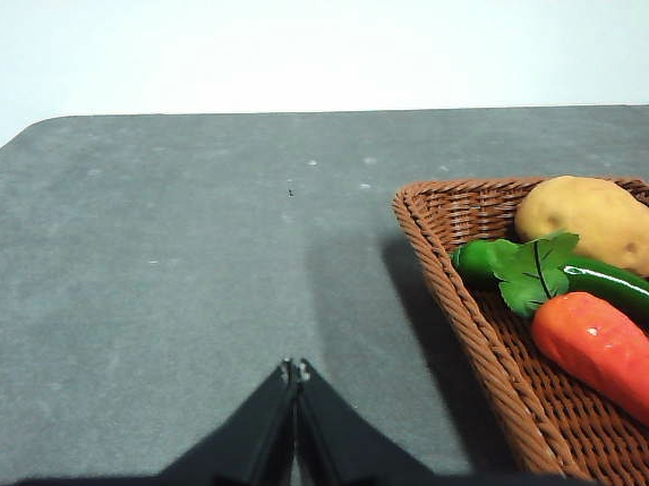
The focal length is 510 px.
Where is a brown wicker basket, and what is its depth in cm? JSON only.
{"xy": [467, 306], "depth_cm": 24.9}
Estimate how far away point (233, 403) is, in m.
0.281
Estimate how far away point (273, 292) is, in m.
0.369
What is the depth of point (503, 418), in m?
0.207
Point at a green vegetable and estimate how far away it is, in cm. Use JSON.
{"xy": [603, 282], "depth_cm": 31.3}
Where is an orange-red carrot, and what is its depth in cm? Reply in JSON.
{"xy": [596, 348], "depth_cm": 25.4}
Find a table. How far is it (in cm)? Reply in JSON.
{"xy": [150, 261], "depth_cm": 40.5}
